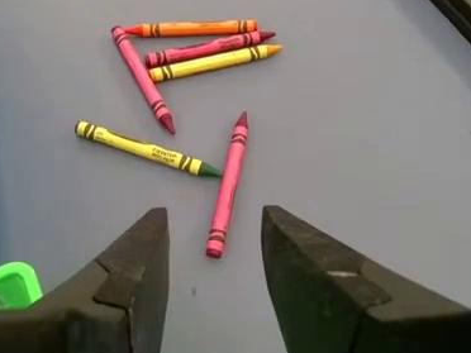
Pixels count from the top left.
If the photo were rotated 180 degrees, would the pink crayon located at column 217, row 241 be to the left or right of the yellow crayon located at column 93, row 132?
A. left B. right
A
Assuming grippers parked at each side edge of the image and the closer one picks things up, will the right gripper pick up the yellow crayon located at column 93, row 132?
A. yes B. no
B
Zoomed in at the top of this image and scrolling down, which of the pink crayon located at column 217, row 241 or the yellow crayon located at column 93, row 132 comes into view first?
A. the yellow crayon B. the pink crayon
A
